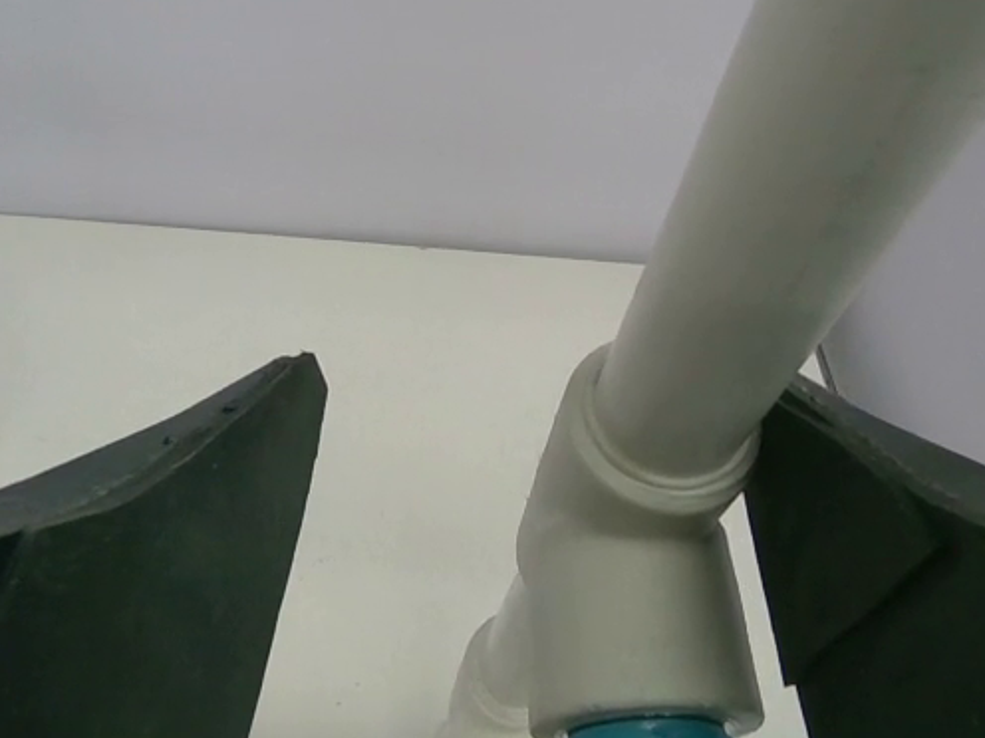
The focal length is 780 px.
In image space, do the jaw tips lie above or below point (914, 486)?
Above.

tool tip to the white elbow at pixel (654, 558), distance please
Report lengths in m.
About 0.043 m.

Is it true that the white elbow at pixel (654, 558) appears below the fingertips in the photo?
Yes.

